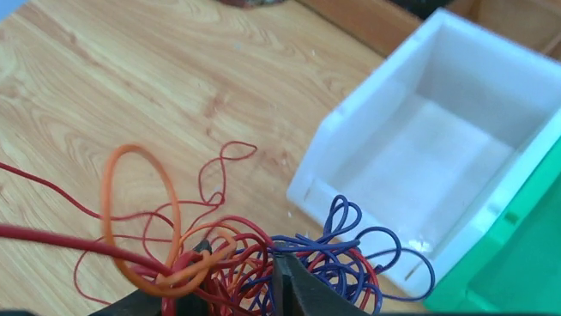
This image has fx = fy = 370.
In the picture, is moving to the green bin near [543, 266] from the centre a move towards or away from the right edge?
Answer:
Towards.
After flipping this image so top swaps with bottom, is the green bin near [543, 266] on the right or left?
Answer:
Right.
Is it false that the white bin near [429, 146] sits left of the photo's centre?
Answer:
Yes.
